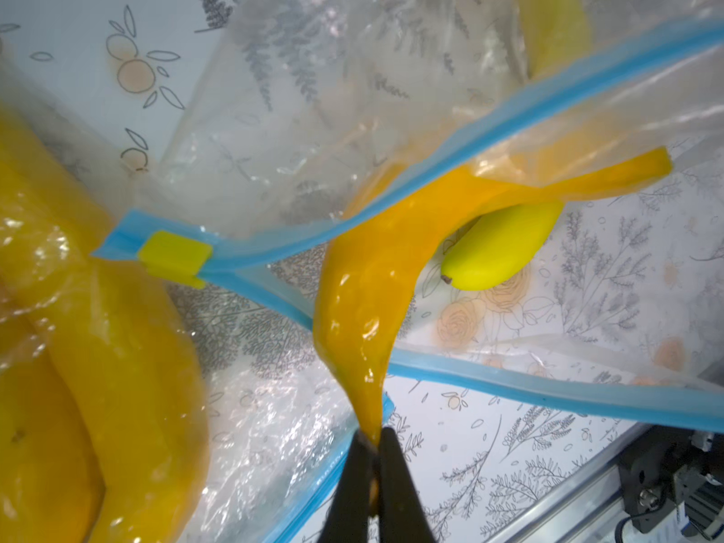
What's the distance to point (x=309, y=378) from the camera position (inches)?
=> approx. 6.0 in
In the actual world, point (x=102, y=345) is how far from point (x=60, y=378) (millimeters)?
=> approx. 16 mm
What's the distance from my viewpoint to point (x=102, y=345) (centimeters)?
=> approx. 9.6 cm
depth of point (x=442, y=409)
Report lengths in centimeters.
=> approx. 17.8 cm
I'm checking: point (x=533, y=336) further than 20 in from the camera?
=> nope
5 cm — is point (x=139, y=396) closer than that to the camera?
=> nope
